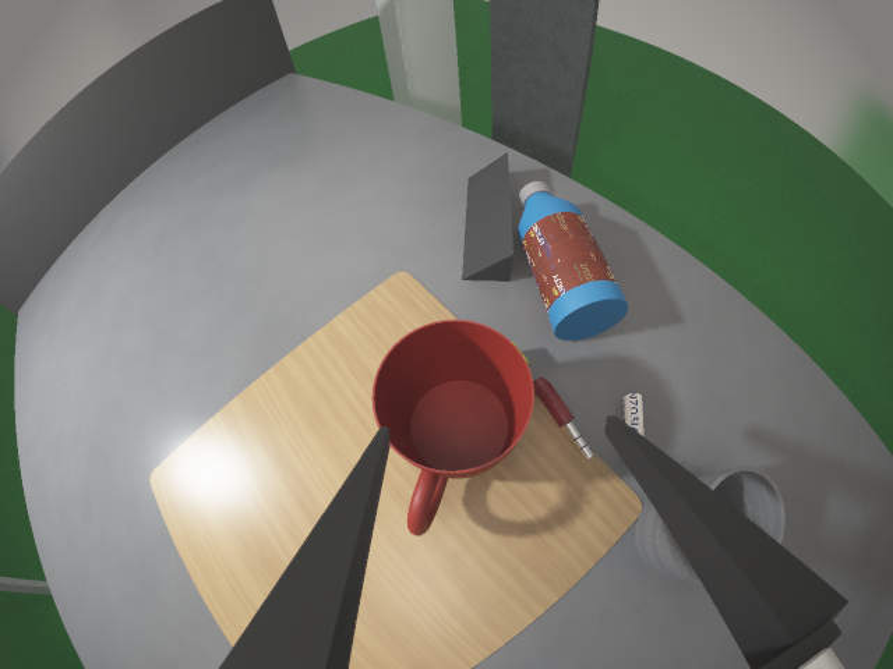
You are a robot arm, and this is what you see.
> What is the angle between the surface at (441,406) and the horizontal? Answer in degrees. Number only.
0
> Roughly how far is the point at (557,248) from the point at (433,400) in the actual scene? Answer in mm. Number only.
139
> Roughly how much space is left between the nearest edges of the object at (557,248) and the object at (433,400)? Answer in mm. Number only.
53
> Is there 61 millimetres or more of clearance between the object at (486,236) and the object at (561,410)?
yep
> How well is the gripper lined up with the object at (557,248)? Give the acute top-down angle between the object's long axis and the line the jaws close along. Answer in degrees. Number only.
82
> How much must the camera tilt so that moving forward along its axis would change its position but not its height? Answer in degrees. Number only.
62
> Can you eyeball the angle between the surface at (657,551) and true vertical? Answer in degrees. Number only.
0
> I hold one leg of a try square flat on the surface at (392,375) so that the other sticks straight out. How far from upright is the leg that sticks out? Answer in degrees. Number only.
89
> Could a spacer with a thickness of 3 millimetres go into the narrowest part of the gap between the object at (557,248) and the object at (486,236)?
yep
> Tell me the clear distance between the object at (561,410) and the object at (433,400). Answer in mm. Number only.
23
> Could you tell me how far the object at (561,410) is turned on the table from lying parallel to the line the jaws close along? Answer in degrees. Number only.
62
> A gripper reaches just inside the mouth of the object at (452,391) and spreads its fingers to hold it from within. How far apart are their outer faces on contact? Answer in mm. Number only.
78
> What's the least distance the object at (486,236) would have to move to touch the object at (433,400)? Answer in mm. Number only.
89
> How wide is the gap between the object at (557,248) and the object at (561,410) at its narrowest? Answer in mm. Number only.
31
